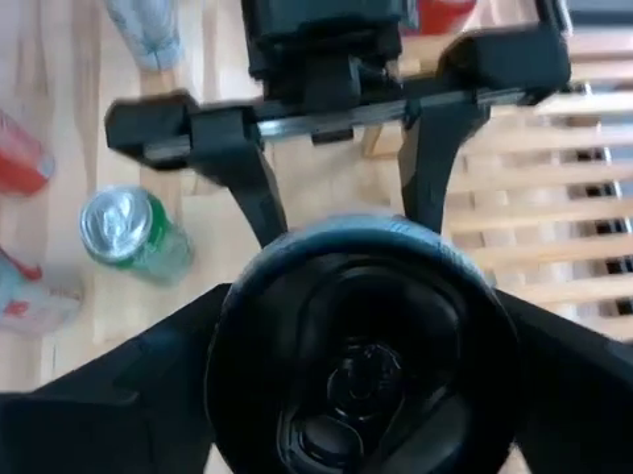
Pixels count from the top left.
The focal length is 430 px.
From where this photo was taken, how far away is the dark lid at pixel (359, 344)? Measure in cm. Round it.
8
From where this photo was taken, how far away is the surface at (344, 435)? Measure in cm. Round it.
8
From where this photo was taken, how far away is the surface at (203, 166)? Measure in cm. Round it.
17
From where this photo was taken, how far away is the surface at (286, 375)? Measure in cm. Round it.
8
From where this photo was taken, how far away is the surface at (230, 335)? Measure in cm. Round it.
8
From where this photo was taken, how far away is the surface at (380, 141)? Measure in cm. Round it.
46
